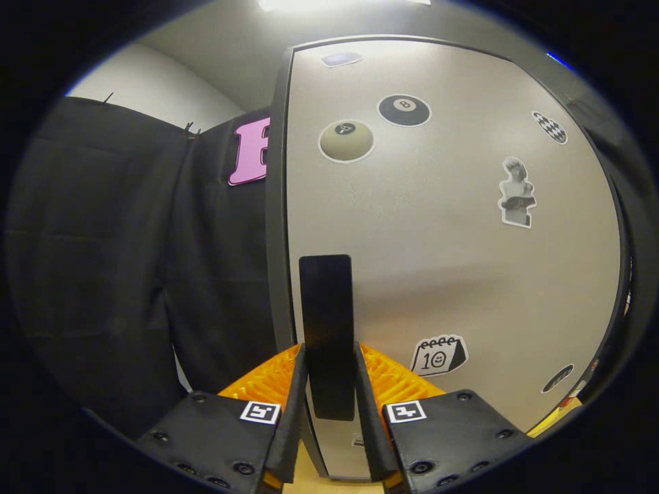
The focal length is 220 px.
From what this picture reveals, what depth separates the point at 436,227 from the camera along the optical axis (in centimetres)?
13.4

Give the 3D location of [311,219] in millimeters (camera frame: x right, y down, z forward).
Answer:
(-13, -22, 156)

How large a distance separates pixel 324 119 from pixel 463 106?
0.420 feet

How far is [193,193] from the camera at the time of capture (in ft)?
2.65

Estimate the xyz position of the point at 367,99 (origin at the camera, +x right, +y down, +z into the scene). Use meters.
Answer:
(0.033, -0.154, 0.161)

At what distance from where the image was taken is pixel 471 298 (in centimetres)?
12.5

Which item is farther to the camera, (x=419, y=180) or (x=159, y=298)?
(x=159, y=298)

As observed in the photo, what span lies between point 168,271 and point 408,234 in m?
0.98

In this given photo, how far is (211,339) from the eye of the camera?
69.9cm

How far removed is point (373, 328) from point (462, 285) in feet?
0.22

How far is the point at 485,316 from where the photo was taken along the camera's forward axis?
0.396ft

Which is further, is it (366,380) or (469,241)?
(469,241)

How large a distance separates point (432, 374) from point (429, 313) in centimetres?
5.8

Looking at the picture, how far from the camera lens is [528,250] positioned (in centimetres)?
11.4

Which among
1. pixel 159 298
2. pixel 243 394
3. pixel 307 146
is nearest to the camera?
pixel 243 394

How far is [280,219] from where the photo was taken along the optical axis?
160 millimetres

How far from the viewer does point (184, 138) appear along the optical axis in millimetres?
890

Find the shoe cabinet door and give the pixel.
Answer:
[452, 240]
